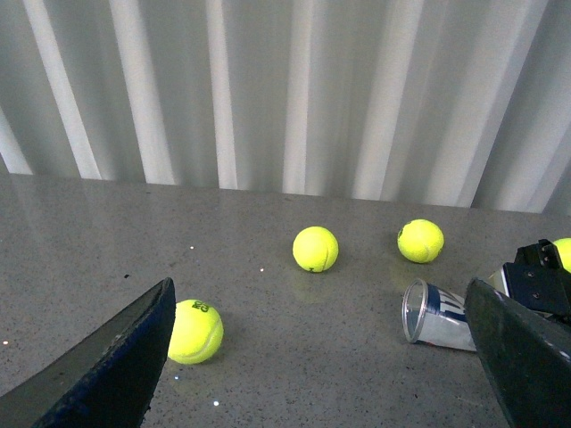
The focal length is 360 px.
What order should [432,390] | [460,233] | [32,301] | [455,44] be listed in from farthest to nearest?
[460,233] → [455,44] → [32,301] → [432,390]

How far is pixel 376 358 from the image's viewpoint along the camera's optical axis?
0.407 meters

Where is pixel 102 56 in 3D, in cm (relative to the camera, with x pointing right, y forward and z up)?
(-32.9, 63.6, 29.3)

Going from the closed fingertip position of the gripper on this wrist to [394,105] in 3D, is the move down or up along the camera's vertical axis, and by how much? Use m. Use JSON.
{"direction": "up", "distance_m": 0.222}

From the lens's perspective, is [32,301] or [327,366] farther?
[32,301]

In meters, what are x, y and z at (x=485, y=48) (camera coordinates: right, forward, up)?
(0.330, 0.579, 0.281)

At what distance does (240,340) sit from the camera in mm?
418

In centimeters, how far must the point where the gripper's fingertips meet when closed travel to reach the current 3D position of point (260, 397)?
30.5

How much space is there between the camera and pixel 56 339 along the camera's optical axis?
0.403 meters

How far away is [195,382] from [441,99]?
604mm

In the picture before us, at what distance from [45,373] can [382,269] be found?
1.709ft

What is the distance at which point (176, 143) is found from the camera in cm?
70.8

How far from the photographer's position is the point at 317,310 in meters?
0.466

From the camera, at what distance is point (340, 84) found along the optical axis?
2.070 feet

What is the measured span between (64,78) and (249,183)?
379 millimetres

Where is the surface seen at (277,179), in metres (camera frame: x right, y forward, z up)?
(-0.017, 0.745, 0.083)

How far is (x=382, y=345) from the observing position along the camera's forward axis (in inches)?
16.66

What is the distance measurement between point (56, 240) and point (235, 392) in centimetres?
40.0

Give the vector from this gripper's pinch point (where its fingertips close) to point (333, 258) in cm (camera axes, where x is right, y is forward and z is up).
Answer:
(6.0, 41.0, -3.4)

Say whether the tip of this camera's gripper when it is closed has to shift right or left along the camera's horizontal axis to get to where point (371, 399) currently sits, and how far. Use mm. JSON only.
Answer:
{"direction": "right", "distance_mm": 80}

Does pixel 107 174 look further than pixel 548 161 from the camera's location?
Yes

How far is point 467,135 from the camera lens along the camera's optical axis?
65.2cm

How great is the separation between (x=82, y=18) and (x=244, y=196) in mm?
412

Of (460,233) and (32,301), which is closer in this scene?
(32,301)

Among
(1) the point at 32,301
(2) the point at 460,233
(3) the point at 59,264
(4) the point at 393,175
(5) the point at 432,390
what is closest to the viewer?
(5) the point at 432,390

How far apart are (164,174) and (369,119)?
42.4 cm

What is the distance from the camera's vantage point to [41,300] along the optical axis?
1.478 feet
